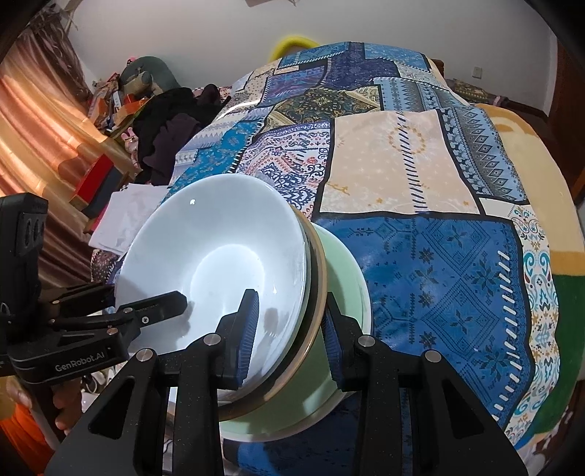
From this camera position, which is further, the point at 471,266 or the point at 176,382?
the point at 471,266

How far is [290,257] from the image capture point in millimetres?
121

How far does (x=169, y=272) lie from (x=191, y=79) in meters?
1.764

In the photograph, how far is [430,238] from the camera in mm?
167

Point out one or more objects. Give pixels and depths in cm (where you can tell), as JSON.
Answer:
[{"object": "white bowl", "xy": [219, 249], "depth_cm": 17.1}, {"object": "patchwork cloth", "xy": [439, 278], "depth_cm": 15.1}, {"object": "brown-rimmed bowl", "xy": [318, 293], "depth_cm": 10.2}, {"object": "orange curtain", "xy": [44, 121]}, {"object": "pale green bowl", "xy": [344, 278], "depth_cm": 15.5}]

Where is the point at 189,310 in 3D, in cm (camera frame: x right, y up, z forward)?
(-7.5, -5.2, 15.8)

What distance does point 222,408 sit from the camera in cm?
8.3

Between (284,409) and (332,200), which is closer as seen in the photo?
(284,409)

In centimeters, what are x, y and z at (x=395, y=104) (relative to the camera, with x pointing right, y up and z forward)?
(21.8, 27.7, 34.9)

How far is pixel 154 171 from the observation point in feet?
1.985

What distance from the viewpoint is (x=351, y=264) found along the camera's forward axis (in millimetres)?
158

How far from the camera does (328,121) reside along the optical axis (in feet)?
0.990

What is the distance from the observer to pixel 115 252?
619mm

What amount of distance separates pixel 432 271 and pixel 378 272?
0.047 meters

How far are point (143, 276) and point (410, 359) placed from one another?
0.181 meters

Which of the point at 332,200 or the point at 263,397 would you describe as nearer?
the point at 263,397

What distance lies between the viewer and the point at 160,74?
1086 millimetres
